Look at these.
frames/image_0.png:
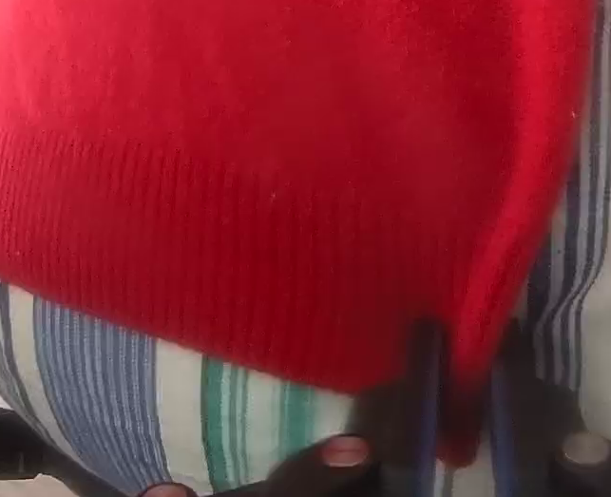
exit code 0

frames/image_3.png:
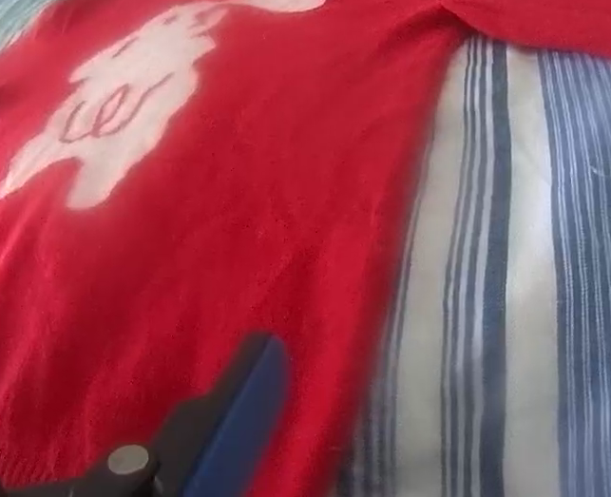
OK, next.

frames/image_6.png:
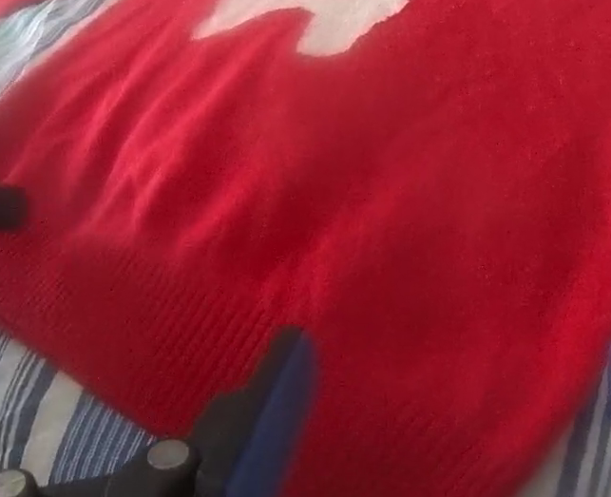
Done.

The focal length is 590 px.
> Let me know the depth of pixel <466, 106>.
It's 7.5 inches away.
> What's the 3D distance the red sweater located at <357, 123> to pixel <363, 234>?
1.9 inches or so.
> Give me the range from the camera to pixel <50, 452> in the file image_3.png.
Somewhere near 6.6 inches.
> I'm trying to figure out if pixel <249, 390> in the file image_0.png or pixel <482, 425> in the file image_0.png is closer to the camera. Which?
Pixel <482, 425> in the file image_0.png is nearer the lens.
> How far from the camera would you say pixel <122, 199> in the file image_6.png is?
8.7 inches.
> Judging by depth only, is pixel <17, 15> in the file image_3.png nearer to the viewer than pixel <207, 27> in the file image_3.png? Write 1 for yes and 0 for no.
0
